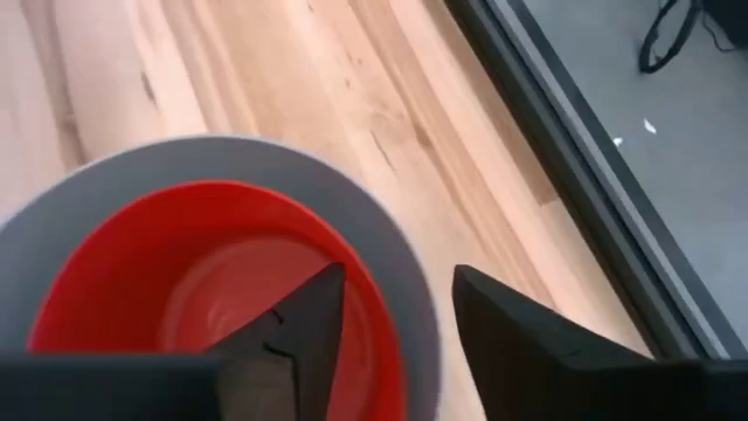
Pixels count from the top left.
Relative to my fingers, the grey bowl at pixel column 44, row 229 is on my left.
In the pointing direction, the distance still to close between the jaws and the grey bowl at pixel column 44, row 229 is 13 mm.
